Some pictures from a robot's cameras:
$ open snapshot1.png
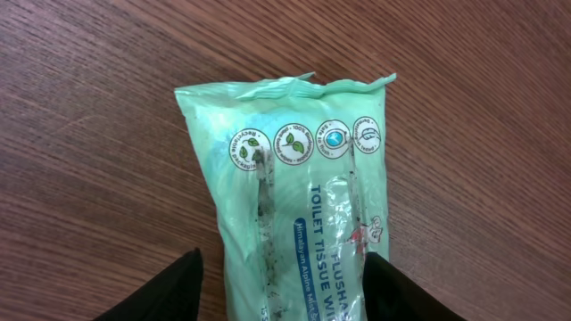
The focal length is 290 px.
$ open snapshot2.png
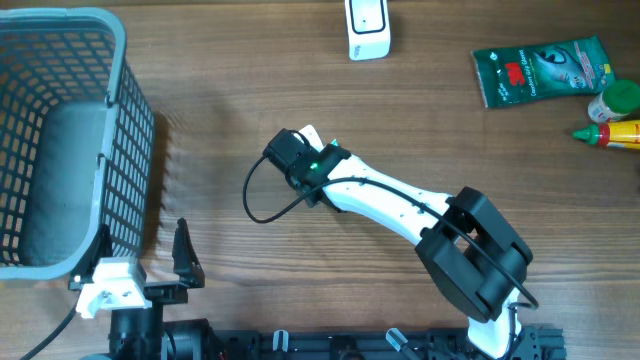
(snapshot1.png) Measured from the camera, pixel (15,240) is 10 cm away.
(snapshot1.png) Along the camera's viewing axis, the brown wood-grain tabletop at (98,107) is 11 cm out.
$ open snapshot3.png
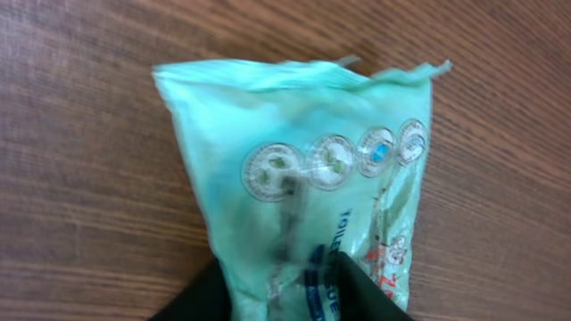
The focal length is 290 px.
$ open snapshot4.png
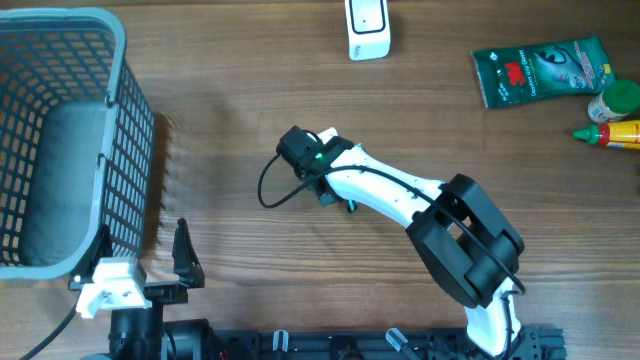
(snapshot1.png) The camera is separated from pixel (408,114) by 15 cm.
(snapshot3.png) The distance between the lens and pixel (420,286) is 14 cm.
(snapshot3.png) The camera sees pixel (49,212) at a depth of 8 cm.
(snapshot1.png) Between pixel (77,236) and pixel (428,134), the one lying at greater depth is pixel (428,134).
